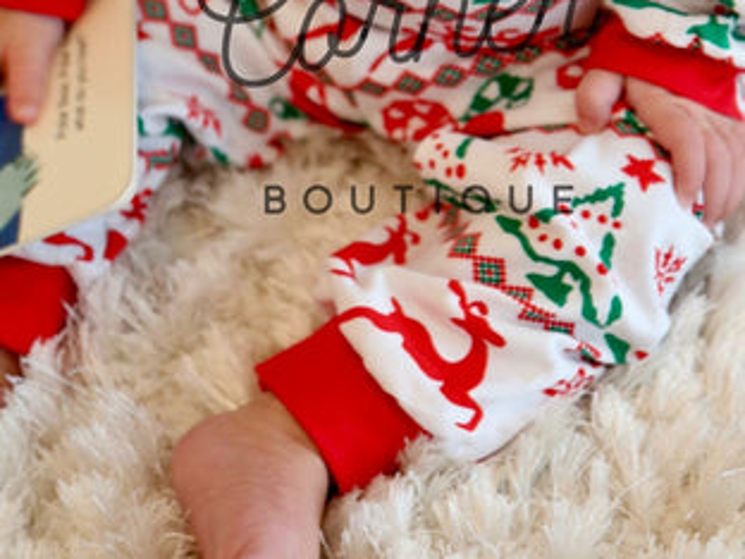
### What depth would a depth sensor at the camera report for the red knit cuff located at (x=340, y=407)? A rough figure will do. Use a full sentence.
The depth at the red knit cuff located at (x=340, y=407) is 29 inches.

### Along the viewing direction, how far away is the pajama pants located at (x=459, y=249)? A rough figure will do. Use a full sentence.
The pajama pants located at (x=459, y=249) sit 30 inches from the camera.

